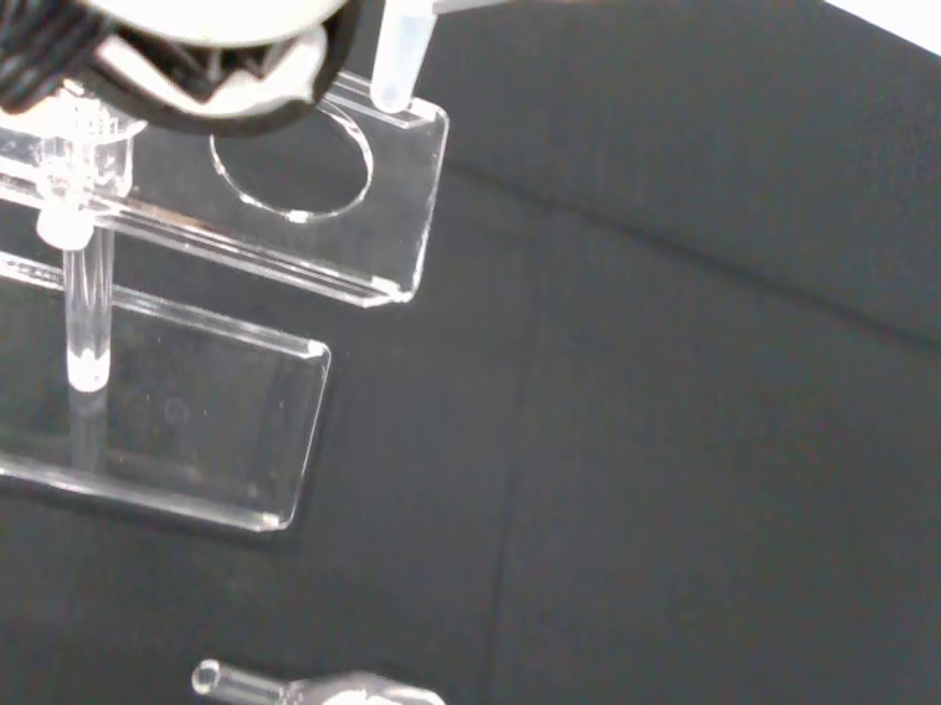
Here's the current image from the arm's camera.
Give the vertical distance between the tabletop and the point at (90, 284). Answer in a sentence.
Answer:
It's 9.0cm up.
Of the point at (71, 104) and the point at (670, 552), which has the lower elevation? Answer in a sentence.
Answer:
It's the point at (670, 552).
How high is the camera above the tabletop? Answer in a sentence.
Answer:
It's 38.9cm up.
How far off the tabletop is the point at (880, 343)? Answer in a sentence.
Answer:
It's 0.0cm up.
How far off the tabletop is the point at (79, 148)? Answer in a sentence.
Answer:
Its height is 18.4cm.
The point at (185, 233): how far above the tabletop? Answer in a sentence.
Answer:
Its height is 18.2cm.
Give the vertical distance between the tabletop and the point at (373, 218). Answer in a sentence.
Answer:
It's 18.6cm up.
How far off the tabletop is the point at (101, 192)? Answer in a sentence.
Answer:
Its height is 18.2cm.
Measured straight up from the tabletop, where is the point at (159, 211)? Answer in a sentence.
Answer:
Its height is 18.3cm.
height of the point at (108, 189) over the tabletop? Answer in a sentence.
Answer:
Its height is 18.2cm.
